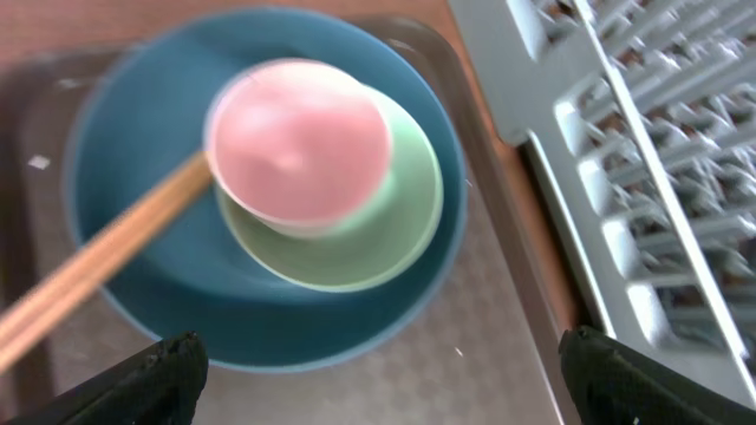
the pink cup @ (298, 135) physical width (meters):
0.077
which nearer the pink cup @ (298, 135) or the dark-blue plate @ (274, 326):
pink cup
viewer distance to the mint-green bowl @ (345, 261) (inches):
8.4
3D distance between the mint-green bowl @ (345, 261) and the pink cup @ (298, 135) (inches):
3.0
